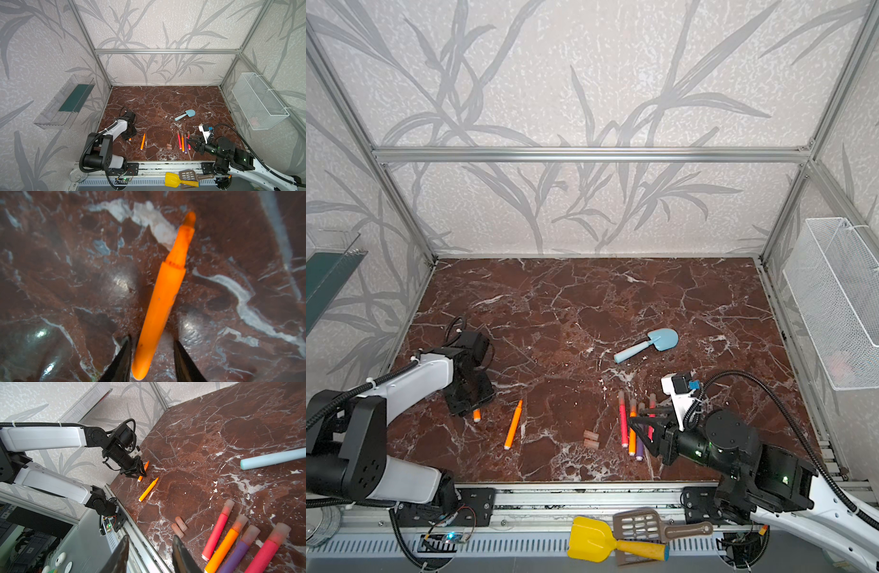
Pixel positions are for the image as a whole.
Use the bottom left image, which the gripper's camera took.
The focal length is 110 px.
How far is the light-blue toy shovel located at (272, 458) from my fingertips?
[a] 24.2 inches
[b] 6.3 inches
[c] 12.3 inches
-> c
